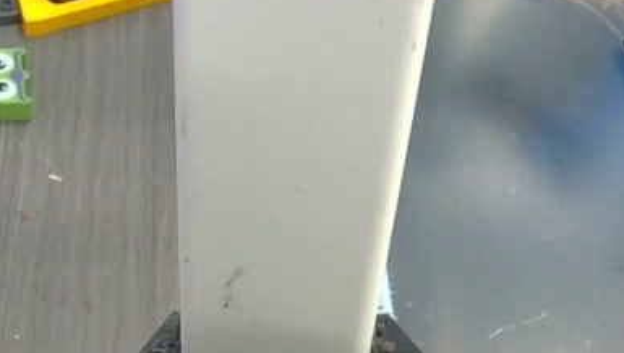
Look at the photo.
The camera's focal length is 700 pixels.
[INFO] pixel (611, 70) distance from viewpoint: 71.9cm
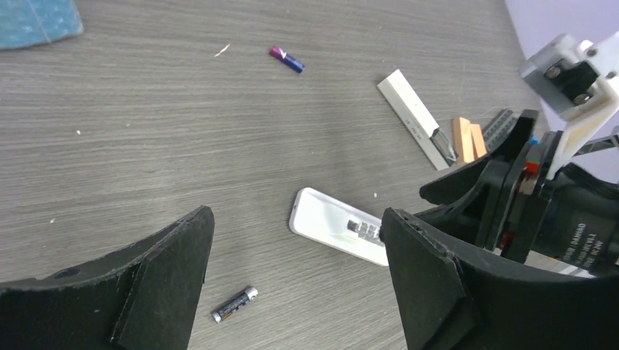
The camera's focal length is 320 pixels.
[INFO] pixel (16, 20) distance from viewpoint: 22.8cm
